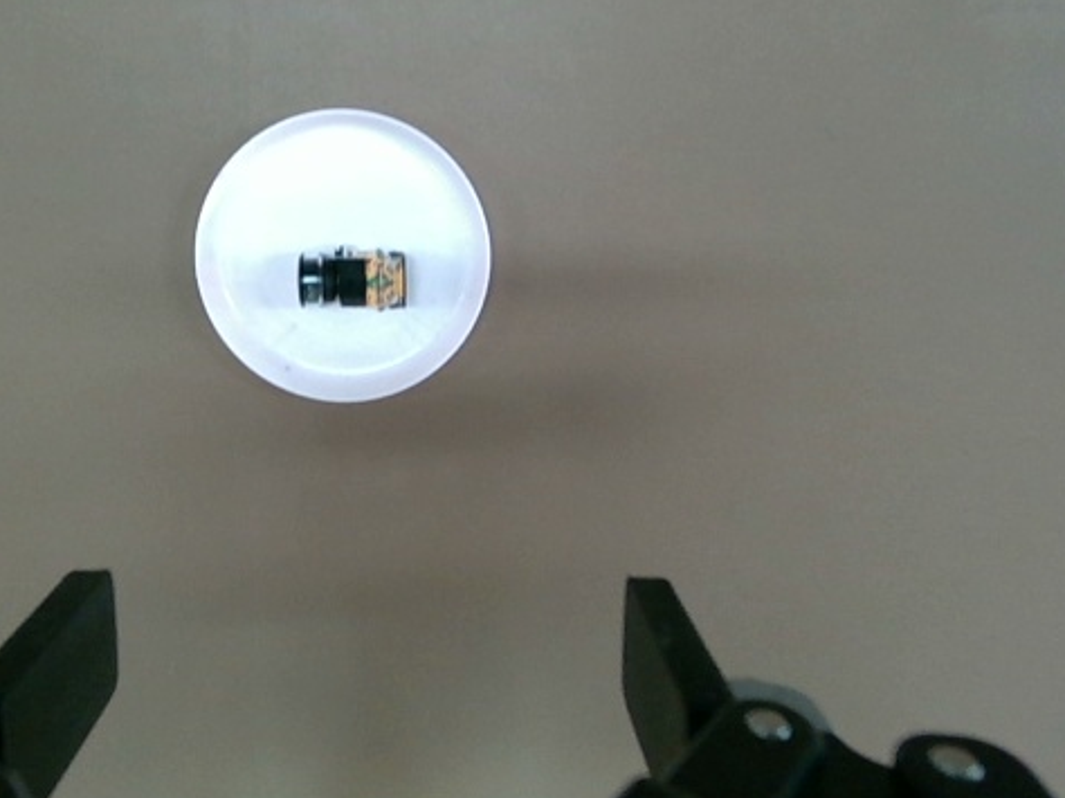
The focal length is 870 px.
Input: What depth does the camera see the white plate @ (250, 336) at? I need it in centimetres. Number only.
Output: 56.0
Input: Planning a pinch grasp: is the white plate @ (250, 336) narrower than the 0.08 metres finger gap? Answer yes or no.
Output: No.
